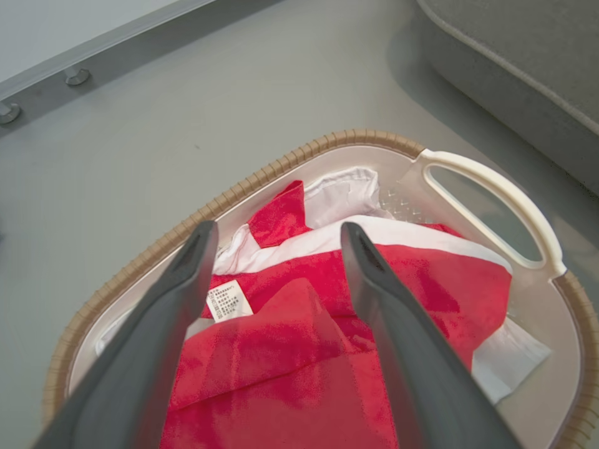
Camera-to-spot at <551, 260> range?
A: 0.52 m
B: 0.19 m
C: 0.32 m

B

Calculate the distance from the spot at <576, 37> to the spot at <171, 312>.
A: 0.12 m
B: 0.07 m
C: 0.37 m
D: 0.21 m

C

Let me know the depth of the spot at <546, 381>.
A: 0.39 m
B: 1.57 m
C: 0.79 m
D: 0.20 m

D

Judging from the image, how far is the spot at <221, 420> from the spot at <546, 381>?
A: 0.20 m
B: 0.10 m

A

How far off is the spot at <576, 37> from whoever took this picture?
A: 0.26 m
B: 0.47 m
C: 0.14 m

A

